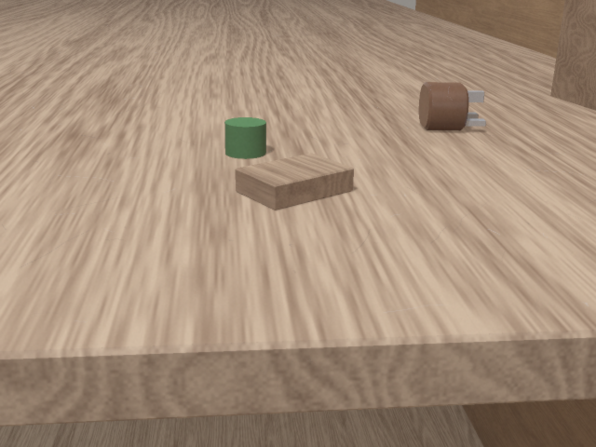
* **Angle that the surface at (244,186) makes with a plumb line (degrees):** 0
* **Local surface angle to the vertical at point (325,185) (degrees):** 0
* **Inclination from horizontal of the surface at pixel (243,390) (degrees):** 90
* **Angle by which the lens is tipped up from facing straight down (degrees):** 68
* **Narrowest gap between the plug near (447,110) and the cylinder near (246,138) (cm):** 13
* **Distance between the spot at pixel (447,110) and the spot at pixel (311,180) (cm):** 18
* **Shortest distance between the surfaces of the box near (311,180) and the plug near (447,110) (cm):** 14
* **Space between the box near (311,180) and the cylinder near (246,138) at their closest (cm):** 5
